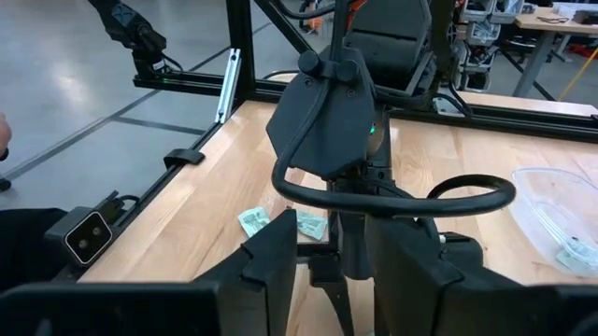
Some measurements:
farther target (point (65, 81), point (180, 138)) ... point (65, 81)
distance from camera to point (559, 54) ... 3.57 meters
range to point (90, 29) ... 4.11 meters
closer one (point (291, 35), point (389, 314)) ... point (389, 314)
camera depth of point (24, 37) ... 3.76 meters
